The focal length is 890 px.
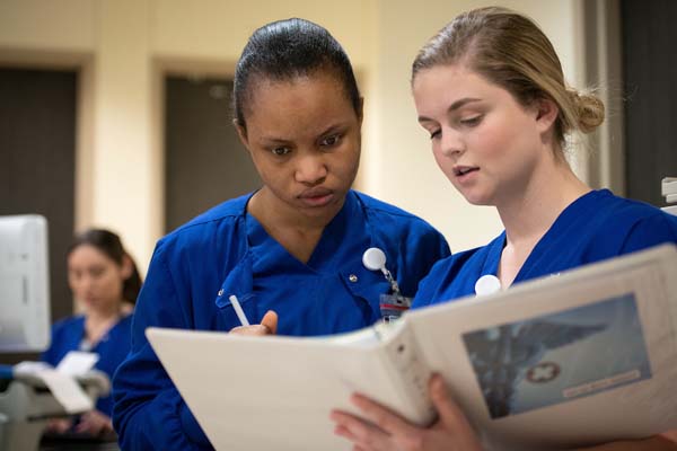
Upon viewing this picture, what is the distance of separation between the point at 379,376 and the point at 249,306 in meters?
0.55

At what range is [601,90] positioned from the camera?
7.97 ft

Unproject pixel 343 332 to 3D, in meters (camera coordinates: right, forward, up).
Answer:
(0.01, 1.36, -0.16)

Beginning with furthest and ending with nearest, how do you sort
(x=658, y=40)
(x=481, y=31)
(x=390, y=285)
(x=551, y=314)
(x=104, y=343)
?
(x=104, y=343) > (x=658, y=40) > (x=390, y=285) > (x=481, y=31) > (x=551, y=314)

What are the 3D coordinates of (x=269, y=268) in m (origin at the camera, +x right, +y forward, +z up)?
(-0.11, 1.39, -0.07)

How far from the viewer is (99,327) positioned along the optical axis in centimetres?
411

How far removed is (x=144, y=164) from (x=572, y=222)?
3878 millimetres

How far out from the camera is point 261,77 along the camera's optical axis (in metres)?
1.33

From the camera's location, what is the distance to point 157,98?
4.83 metres

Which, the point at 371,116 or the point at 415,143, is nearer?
the point at 415,143

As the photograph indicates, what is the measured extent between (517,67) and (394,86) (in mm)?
2266

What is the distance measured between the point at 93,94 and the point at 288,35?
144 inches

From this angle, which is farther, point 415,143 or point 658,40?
point 415,143

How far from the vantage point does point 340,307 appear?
1.37 m

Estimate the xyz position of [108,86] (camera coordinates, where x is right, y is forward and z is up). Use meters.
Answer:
(-1.22, 4.73, 0.74)

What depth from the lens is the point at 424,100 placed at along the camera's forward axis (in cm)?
115

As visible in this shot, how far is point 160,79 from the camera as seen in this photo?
4887 mm

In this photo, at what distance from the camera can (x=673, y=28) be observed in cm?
235

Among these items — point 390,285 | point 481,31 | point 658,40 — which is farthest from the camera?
point 658,40

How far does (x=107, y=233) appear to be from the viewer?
161 inches

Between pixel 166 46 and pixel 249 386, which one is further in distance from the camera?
pixel 166 46

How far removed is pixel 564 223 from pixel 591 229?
0.06 m

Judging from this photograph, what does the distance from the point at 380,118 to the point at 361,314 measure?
85.0 inches
